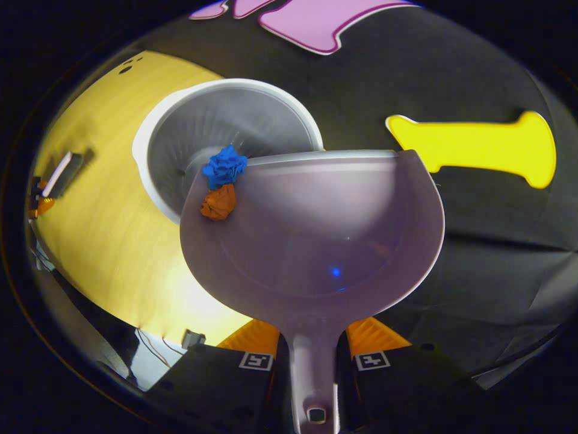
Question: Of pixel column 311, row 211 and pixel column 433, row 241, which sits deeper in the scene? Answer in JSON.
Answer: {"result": "pixel column 311, row 211"}

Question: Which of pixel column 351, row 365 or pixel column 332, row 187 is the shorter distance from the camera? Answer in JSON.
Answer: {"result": "pixel column 351, row 365"}

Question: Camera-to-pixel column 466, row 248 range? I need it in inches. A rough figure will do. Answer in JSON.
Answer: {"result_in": 12}

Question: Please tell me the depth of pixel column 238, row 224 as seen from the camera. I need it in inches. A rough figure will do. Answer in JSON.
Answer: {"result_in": 7}

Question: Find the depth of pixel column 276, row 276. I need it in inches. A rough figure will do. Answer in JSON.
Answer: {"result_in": 6}

